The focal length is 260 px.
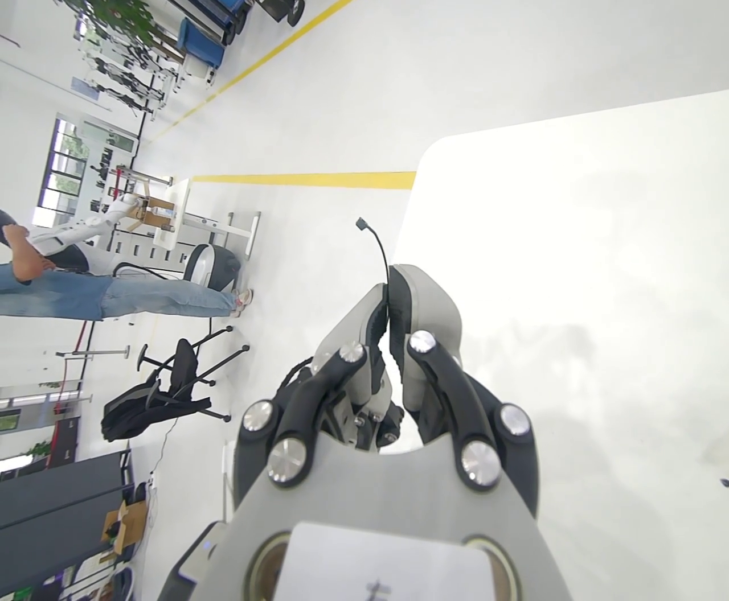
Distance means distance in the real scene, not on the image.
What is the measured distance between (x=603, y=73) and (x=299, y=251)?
1.864m

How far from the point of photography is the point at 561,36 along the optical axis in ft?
3.300

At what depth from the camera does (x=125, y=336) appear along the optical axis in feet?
14.721

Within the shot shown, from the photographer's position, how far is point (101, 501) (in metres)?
3.318

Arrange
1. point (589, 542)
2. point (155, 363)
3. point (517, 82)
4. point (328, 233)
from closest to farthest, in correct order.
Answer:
point (589, 542) → point (517, 82) → point (328, 233) → point (155, 363)

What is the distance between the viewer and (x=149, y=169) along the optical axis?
528.3 cm

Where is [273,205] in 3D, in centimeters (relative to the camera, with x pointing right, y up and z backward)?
(-104.8, 69.9, -235.1)

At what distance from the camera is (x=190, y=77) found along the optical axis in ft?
16.021

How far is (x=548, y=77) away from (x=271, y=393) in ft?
7.927

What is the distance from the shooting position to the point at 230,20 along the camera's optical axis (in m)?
3.706

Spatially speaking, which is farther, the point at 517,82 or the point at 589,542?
the point at 517,82

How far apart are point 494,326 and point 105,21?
6308 mm

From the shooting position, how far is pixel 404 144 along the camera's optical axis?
1.452m

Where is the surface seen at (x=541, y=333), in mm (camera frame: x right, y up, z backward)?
(198, -67, -322)

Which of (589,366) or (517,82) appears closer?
(589,366)

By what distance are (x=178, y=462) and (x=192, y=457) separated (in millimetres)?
414

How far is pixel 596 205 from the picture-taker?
0.308 meters

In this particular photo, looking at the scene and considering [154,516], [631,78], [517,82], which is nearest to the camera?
[631,78]

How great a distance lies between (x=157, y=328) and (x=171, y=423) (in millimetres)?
1560

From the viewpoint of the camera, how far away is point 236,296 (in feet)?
7.915

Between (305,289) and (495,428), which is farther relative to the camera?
(305,289)

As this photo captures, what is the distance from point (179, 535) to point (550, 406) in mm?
3906

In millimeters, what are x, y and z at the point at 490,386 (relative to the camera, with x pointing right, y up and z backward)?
(144, -147, -350)
